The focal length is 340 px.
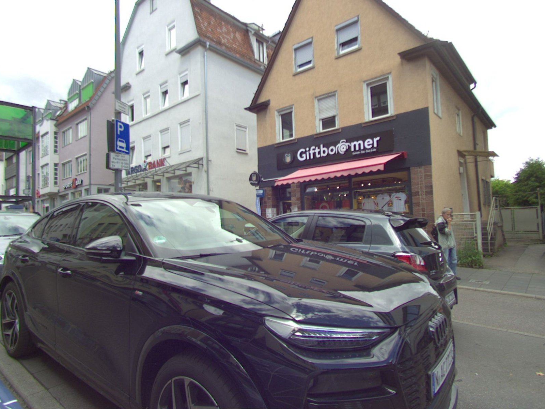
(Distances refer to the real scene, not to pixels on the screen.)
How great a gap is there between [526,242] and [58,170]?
36115 millimetres

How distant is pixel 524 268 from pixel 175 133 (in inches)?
670

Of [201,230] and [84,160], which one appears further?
[84,160]

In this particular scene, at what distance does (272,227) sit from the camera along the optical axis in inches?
129

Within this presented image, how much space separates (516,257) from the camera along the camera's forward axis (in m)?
11.8

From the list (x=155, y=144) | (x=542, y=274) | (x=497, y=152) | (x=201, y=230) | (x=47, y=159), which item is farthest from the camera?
(x=47, y=159)

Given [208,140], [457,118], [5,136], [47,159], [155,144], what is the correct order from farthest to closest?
1. [47,159]
2. [155,144]
3. [208,140]
4. [457,118]
5. [5,136]

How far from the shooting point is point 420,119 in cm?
1131

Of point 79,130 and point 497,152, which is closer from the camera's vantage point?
point 497,152

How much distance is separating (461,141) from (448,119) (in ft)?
6.76

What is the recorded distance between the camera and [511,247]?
46.2 feet

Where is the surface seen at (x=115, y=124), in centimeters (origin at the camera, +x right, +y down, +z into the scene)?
(-302, -149, 635)

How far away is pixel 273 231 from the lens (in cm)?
331

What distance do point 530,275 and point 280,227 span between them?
343 inches

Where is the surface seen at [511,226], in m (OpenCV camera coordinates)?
(12.41, 1.10, 18.54)

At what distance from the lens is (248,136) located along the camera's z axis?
21.0 metres

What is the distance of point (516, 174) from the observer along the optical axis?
76.3ft

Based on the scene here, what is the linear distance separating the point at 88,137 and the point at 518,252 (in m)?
29.0

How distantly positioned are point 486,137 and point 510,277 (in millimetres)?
14543

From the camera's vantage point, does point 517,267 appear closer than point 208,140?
Yes

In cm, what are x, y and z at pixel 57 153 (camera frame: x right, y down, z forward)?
(-2093, -480, 3169)

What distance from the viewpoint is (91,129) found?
2713 centimetres

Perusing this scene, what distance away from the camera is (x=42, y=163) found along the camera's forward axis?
32.3m
